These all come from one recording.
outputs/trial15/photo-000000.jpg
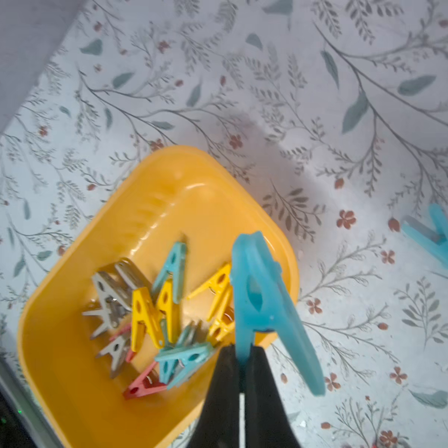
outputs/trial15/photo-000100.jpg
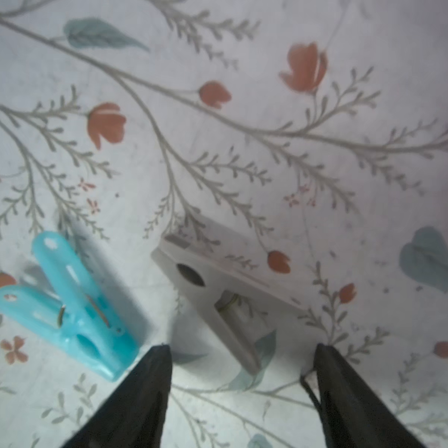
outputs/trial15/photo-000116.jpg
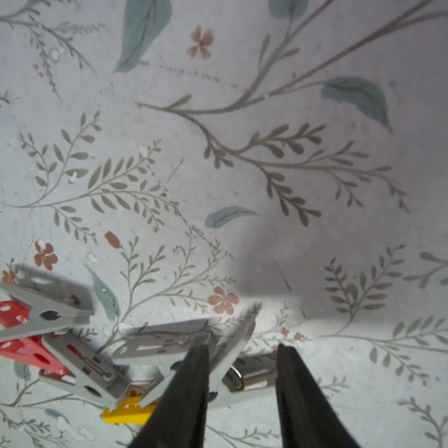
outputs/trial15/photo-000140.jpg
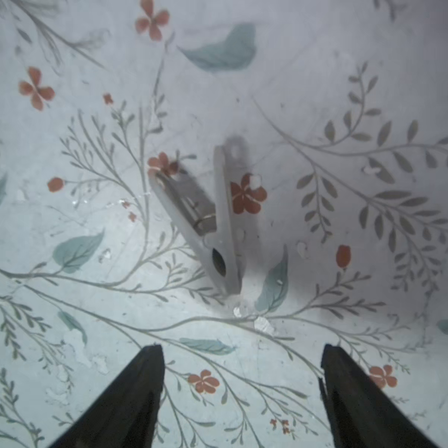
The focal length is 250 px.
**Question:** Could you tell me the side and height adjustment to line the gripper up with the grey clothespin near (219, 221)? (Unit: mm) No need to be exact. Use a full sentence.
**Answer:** In its own frame, the gripper should go toward the grey clothespin near (219, 221) by 10 mm to the left and 40 mm up.

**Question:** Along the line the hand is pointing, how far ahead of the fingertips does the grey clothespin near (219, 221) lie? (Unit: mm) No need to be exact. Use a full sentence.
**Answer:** Ignoring sideways offset, the grey clothespin near (219, 221) is ahead of the fingertips along the approach axis by 32 mm.

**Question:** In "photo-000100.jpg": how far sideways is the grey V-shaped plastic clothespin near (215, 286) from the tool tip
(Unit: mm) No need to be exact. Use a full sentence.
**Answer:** To be in line with the grey V-shaped plastic clothespin near (215, 286), the fingertips should slide 9 mm to the left.

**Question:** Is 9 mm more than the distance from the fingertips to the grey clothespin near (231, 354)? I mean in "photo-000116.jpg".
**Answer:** No

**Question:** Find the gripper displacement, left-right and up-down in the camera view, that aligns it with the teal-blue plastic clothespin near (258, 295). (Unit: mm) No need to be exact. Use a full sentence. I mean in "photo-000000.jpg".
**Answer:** Depth aside, aligning with the teal-blue plastic clothespin near (258, 295) needs a move of 6 mm to the right and 26 mm up.

